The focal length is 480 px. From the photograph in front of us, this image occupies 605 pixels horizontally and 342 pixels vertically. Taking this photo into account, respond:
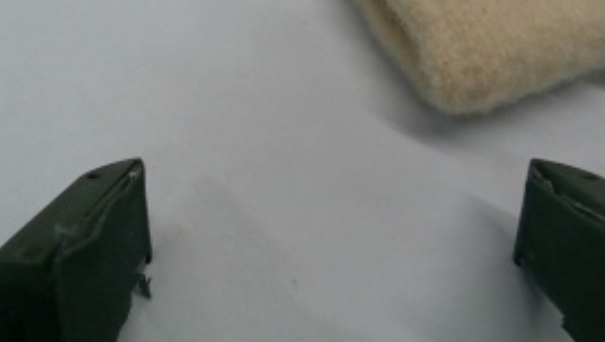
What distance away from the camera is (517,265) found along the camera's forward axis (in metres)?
0.105

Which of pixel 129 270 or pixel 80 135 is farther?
pixel 80 135

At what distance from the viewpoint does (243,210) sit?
10.9 cm

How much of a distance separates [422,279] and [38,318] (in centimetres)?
7.3

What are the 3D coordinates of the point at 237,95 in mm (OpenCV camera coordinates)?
(-17, -19, 123)

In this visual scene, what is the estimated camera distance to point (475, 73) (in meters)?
0.106

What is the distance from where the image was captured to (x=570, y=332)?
0.259ft

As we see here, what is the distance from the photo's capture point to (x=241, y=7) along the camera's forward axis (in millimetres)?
137

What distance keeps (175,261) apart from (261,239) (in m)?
0.019

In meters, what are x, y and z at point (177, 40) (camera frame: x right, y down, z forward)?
(-0.034, -0.036, 0.131)

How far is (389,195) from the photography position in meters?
0.112

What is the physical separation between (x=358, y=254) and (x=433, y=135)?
0.120 feet

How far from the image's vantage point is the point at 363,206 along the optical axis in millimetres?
110

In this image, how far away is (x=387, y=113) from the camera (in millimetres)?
121

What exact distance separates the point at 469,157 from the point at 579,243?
4.5 centimetres

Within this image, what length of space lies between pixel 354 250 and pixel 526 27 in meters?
0.064

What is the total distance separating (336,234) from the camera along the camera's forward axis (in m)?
0.107

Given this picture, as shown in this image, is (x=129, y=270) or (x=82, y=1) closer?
(x=129, y=270)

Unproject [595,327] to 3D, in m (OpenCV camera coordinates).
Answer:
(0.044, 0.024, 0.073)

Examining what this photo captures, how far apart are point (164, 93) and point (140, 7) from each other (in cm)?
3.2

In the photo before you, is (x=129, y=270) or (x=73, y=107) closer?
(x=129, y=270)
